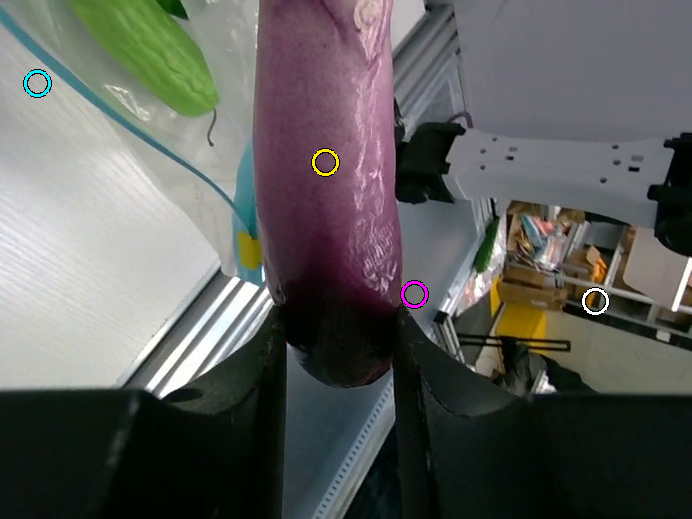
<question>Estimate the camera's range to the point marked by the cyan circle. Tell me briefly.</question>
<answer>Somewhere near 276 mm.</answer>
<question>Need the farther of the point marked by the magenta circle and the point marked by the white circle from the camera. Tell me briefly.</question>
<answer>That would be the point marked by the white circle.</answer>
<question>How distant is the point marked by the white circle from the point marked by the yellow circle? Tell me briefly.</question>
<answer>Roughly 4686 mm in a straight line.</answer>
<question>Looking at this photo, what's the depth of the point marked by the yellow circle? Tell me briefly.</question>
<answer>Looks like 110 mm.</answer>
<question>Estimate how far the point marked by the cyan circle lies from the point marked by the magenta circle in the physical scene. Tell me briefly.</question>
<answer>~656 mm</answer>
